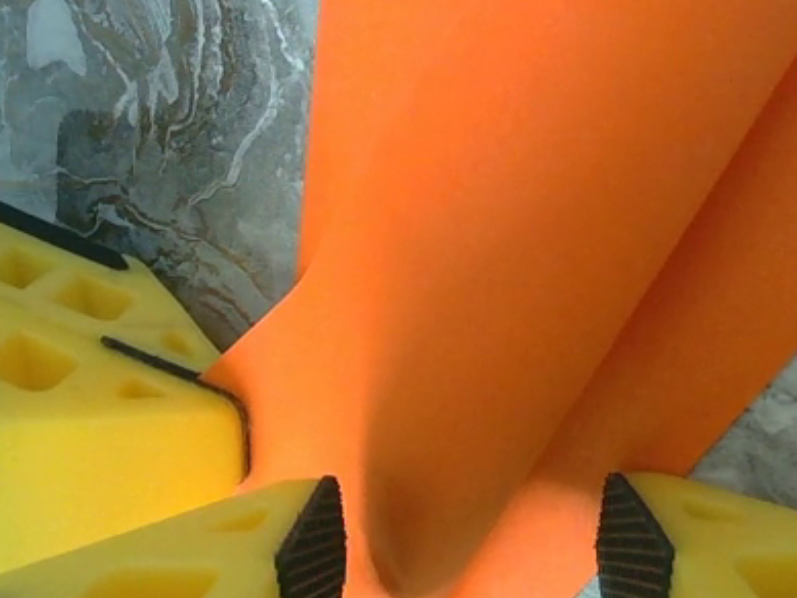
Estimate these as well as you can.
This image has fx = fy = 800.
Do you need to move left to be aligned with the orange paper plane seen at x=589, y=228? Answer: No.
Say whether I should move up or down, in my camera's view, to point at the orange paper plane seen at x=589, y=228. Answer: Up.
